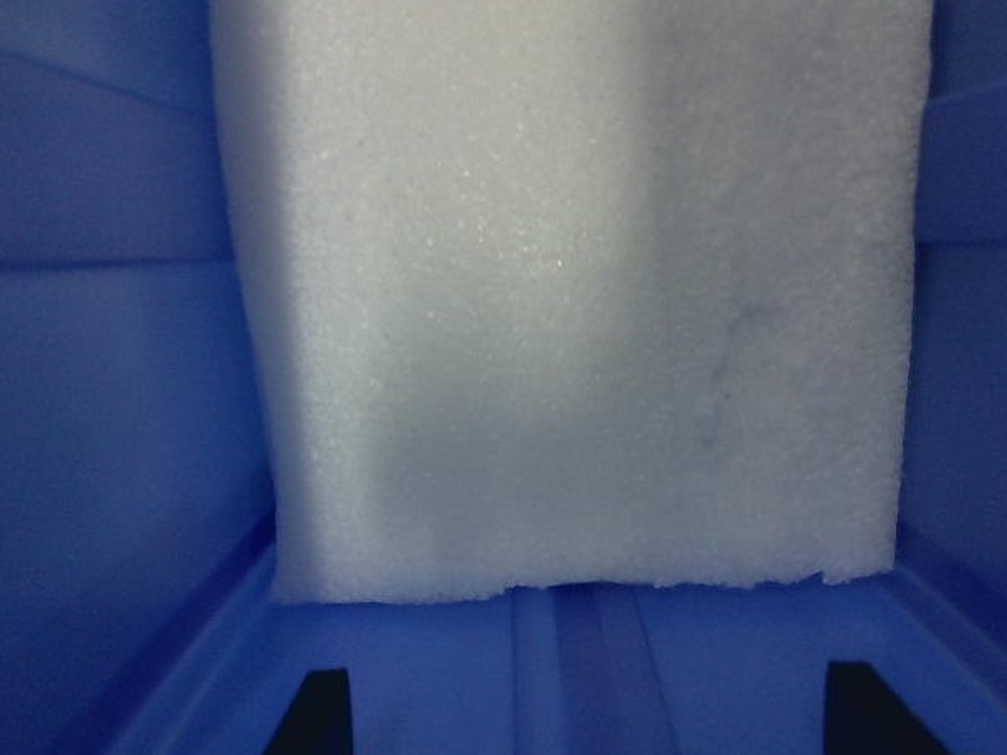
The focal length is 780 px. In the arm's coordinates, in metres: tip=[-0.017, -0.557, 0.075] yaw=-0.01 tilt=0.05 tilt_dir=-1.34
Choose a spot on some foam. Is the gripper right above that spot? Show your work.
Foam: at (574, 253)
Going straight down, the gripper lands at: (568, 608)
Gap right in the image ≈ 0.003 m
Gap up in the image ≈ 0.089 m
Image right, in the arm's axes = (cos(yaw), sin(yaw)) = (cos(-0.01), sin(-0.01)) = (1.000, -0.010)
Image up, in the arm's axes = (-sin(yaw), cos(yaw)) = (0.010, 1.000)
Move = gap right * image right + gap up * image up = 0.003 * (1.000, -0.010) + 0.089 * (0.010, 1.000) = (0.004, 0.089) m
Goal = tip + move = (-0.017, -0.557) + (0.004, 0.089) = (-0.013, -0.468) m
Distance to move = sqrt(0.004^2 + 0.089^2) = 0.089 m
Lined up (within 0.02 m)? 0.089 >= 0.02, so no
